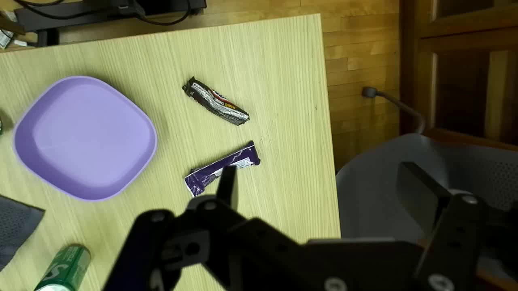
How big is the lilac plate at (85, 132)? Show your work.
Real size: about 18.4 cm
Edges: (49, 183), (122, 94)
Apparent size = sqrt((122 - 49)^2 + (183 - 94)^2) = 115 px
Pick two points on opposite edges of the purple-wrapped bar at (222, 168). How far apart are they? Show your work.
Real size: about 14.3 cm
Edges: (187, 186), (256, 151)
Apparent size = sqrt((256 - 187)^2 + (186 - 151)^2) = 77 px
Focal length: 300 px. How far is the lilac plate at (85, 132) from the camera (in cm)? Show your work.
Depth = focal length * real size / apparent size = 300 * 18.4 / 115 = 48.0 cm
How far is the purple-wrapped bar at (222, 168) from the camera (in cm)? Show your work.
Depth = focal length * real size / apparent size = 300 * 14.3 / 77 = 55.7 cm
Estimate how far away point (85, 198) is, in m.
0.50
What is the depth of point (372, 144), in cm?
153.7
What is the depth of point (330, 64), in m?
1.39
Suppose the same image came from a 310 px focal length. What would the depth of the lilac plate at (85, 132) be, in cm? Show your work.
Depth = focal length * real size / apparent size = 310 * 18.4 / 115 = 49.6 cm
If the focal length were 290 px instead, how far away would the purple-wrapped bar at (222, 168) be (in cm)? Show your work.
Depth = focal length * real size / apparent size = 290 * 14.3 / 77 = 53.9 cm
